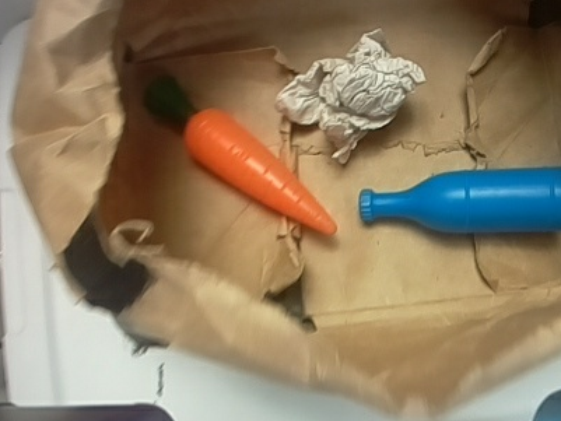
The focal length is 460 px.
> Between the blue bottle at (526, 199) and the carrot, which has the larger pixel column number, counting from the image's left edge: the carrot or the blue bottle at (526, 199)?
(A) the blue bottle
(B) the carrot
(A)
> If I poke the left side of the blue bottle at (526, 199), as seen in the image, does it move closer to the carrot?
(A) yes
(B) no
(B)
